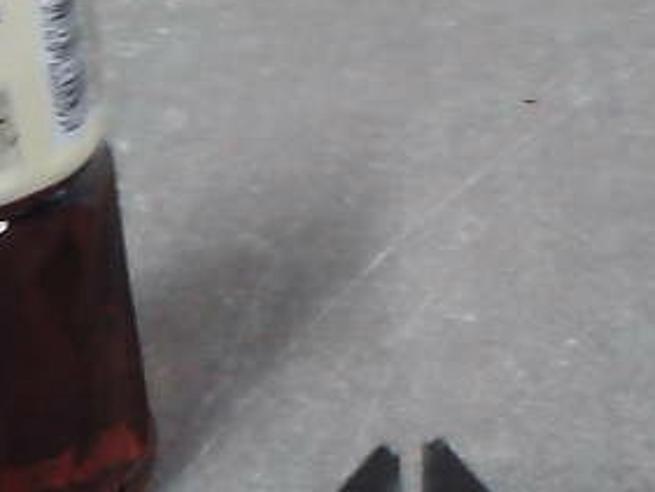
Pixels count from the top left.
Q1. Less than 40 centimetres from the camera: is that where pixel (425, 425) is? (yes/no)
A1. Yes.

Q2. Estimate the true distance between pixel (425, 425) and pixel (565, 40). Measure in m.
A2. 0.265 metres.

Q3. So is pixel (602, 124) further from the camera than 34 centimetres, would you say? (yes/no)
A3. Yes.

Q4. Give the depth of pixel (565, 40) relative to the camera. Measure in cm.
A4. 49.2 centimetres.

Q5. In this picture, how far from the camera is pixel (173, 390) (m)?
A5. 0.300 metres.

